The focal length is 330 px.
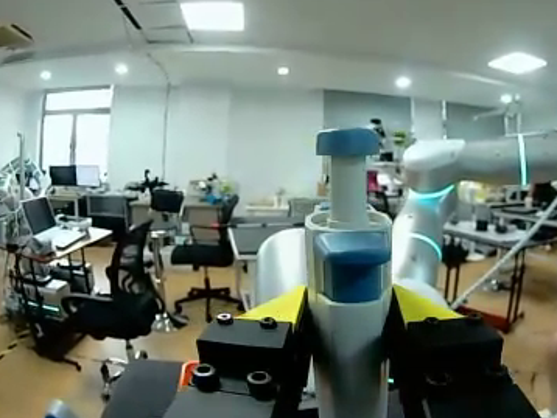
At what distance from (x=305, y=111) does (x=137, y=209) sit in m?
3.04

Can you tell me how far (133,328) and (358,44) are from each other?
11.616ft

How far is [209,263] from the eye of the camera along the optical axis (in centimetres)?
253.5

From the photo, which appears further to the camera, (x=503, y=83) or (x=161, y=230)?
(x=503, y=83)

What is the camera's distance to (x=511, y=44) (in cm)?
265.0

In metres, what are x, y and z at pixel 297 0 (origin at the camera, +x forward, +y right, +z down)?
(2.443, 0.097, -1.782)

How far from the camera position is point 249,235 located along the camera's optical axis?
221.0cm

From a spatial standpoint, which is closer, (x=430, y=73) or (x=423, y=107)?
(x=430, y=73)

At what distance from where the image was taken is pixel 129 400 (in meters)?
0.55

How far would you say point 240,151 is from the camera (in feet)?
16.67

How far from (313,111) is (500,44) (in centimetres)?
310.7

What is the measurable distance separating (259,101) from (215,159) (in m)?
1.15

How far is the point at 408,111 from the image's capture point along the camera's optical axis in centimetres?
531.0

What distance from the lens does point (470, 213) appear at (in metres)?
4.18

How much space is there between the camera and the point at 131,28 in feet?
9.55

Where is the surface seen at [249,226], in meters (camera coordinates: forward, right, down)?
(2.473, -0.216, 0.130)

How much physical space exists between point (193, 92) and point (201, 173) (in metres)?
1.28

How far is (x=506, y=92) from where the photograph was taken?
4393 millimetres

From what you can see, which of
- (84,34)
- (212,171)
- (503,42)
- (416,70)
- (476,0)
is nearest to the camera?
(476,0)

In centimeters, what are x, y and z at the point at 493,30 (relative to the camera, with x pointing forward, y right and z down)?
(242.7, 210.6, -178.0)

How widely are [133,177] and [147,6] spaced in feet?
9.90

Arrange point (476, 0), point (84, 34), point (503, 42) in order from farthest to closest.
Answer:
point (84, 34), point (503, 42), point (476, 0)

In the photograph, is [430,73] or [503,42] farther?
[430,73]
